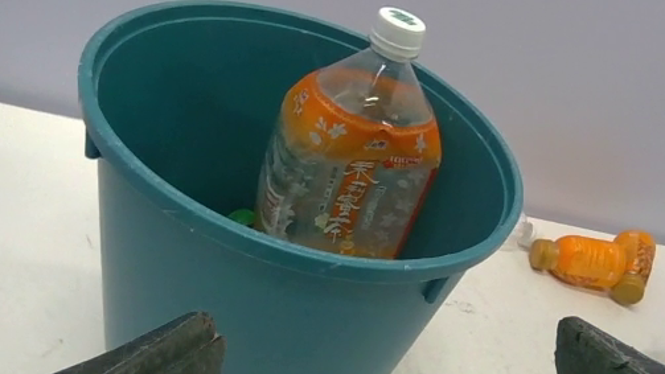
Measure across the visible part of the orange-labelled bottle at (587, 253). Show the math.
Actual size ≈ 16.1 cm
Opposite edges: (541, 239), (649, 273)
Apparent size = √((649 − 541)² + (273 − 239)²) = 113 px
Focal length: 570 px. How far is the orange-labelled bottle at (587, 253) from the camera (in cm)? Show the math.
Depth = focal length × actual size / apparent size = 570 × 16.1 / 113 = 81.2 cm
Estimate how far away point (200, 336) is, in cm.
13.3
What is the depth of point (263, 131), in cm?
43.6
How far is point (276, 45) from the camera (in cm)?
39.9
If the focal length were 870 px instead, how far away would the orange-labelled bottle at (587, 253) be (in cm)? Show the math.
Depth = focal length × actual size / apparent size = 870 × 16.1 / 113 = 124.0 cm
